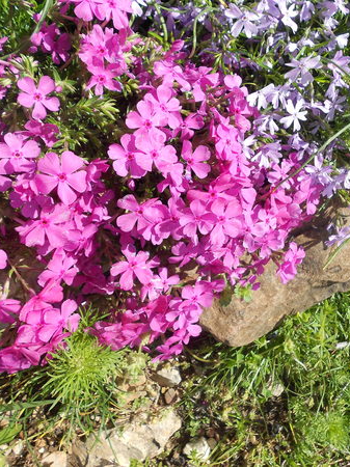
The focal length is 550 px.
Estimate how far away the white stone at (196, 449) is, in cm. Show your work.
Opposite edges: (182, 449), (211, 449)
Actual size ≈ 2.0 cm
Apparent size = 211 − 182 = 29 px
Distance from the camera = focal length × actual size / apparent size = 550 × 2.0 / 29 = 37.9 cm
